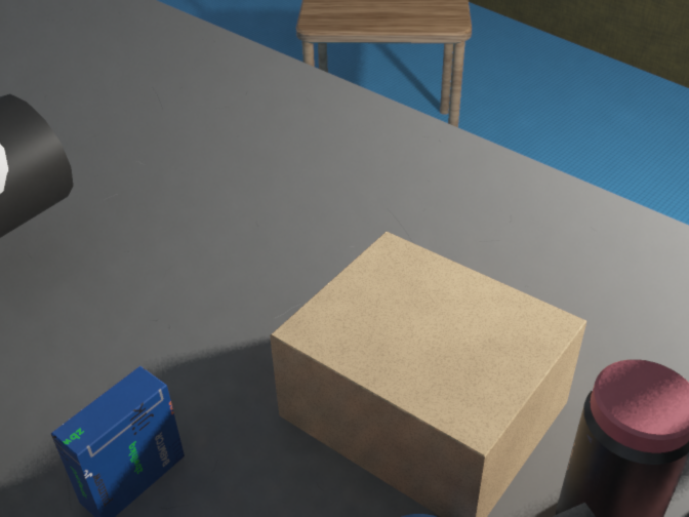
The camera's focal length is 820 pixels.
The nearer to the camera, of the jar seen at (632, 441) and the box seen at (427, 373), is the jar.
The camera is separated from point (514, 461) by 53.9 centimeters.
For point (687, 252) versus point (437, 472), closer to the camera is point (437, 472).
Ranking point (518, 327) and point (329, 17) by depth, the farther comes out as point (329, 17).
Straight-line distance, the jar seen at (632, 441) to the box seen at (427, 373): 13.4 centimeters.
